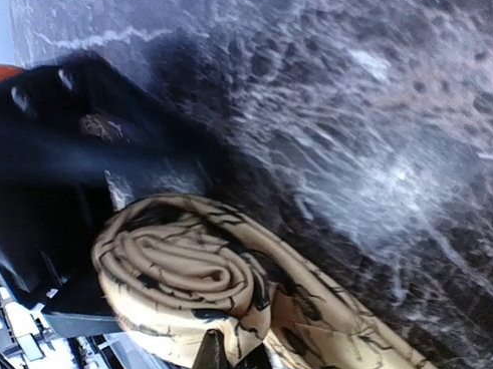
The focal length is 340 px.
[request] After going 0.02 meters forward, am I still short of the tan fabric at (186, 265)? Yes or no?
[reply] No.
[request] Calculate the end-effector-frame translation, excluding approach, that aligns the gripper with the tan fabric.
[reply] Left: 0.012 meters and up: 0.026 meters.
